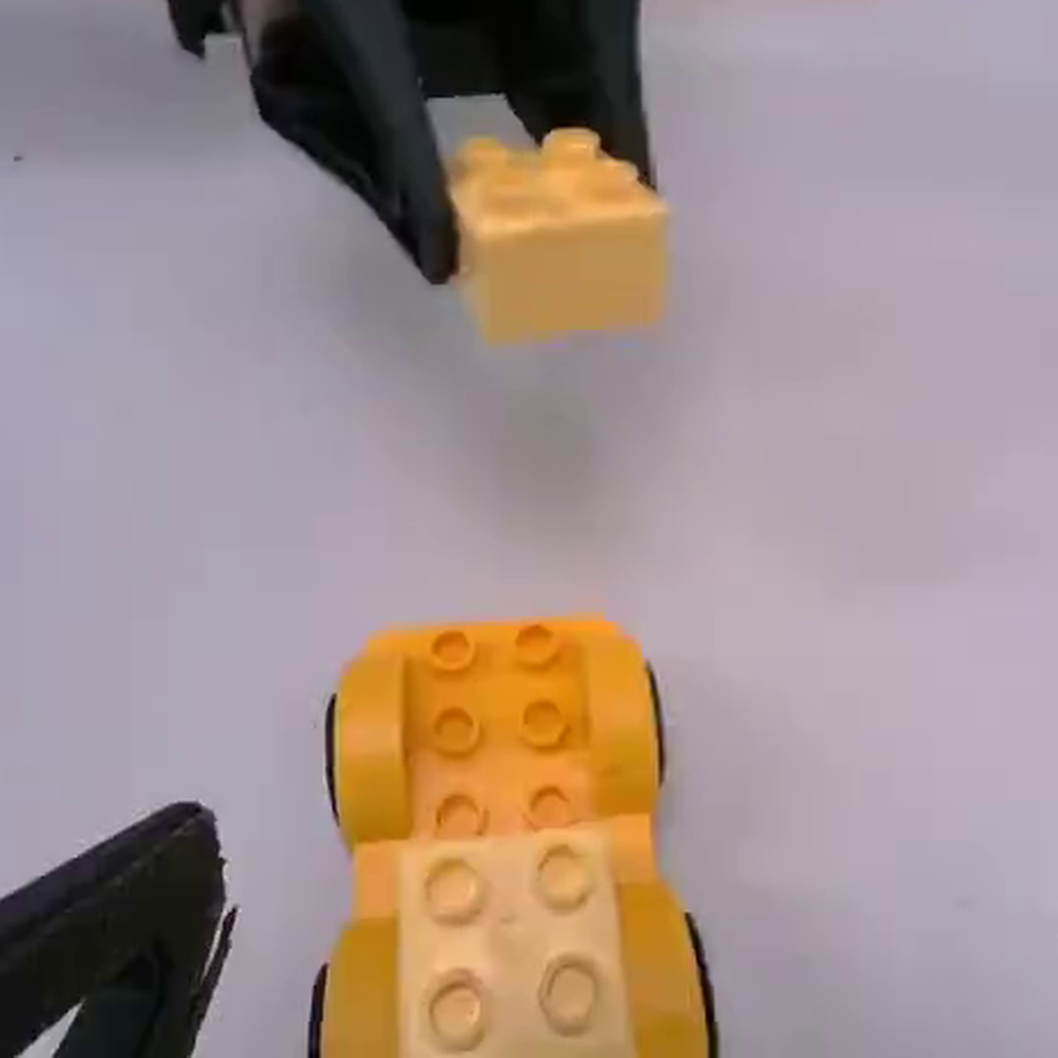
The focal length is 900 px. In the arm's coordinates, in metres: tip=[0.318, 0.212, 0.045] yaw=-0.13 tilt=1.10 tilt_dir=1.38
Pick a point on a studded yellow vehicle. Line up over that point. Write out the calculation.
Studded yellow vehicle: pixel (517, 927)
Where the gripper would land: (613, 943)
Gap right in the picture ~ -0.014 m
Gap up in the picture ~ 0.002 m
Picture right, in the arm's axes = (cos(yaw), sin(yaw)) = (cos(-0.13), sin(-0.13)) = (0.992, -0.130)
Picture up, in the arm's axes = (-sin(yaw), cos(yaw)) = (0.130, 0.992)
Move = gap right * picture right + gap up * picture up = -0.014 * (0.992, -0.130) + 0.002 * (0.130, 0.992) = (-0.014, 0.004) m
Target = tip + move = (0.318, 0.212) + (-0.014, 0.004) = (0.304, 0.216) m
Length of the move = sqrt((-0.014)**2 + 0.004**2) = 0.015 m
Lined up before the move (within 0.02 m)? 0.015 < 0.02, so yes
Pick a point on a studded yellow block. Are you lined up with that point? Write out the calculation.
Studded yellow block: pixel (563, 228)
Where the gripper would land: (613, 943)
Gap right in the picture ~ -0.015 m
Gap up in the picture ~ 0.091 m
Picture right, in the arm's axes = (cos(yaw), sin(yaw)) = (cos(-0.13), sin(-0.13)) = (0.992, -0.130)
Picture up, in the arm's axes = (-sin(yaw), cos(yaw)) = (0.130, 0.992)
Move = gap right * picture right + gap up * picture up = -0.015 * (0.992, -0.130) + 0.091 * (0.130, 0.992) = (-0.003, 0.092) m
Target = tip + move = (0.318, 0.212) + (-0.003, 0.092) = (0.315, 0.304) m
Length of the move = sqrt((-0.003)**2 + 0.092**2) = 0.092 m
Lined up (within 0.02 m)? 0.092 >= 0.02, so no
